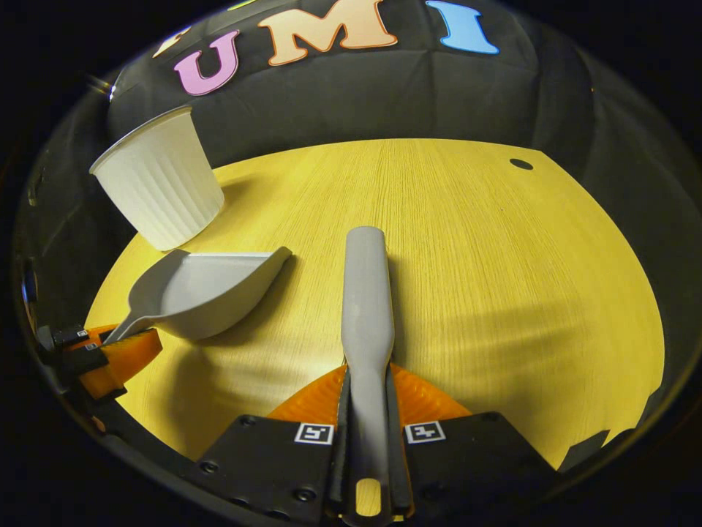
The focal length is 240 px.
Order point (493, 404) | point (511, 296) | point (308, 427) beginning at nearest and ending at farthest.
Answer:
point (308, 427), point (493, 404), point (511, 296)

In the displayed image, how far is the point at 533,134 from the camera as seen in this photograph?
0.473 m

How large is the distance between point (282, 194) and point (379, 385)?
385 mm

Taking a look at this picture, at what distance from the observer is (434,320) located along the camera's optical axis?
0.633 feet

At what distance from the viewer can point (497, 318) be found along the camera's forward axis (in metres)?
0.182

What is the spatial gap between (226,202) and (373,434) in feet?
1.623

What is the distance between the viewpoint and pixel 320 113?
1.847 feet

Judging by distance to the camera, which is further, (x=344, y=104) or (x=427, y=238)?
(x=344, y=104)

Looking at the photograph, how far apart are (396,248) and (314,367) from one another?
0.166 meters

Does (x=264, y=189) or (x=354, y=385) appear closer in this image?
(x=354, y=385)

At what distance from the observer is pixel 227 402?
0.158 meters

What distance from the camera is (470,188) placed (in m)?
0.334

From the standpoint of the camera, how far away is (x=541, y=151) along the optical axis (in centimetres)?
50.8

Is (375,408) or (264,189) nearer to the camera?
(375,408)

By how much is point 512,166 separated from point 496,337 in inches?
17.55

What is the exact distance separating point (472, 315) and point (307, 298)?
159mm

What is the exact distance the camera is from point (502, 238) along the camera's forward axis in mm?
252

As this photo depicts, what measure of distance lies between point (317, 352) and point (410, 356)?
78 millimetres

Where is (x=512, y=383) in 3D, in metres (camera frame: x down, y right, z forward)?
(0.113, 0.134, 0.136)

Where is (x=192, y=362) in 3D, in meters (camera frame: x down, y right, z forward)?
(0.120, -0.176, 0.191)

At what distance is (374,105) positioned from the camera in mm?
529

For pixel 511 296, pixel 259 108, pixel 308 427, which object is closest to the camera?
pixel 308 427

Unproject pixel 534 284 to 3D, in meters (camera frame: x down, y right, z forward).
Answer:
(0.025, 0.203, 0.201)
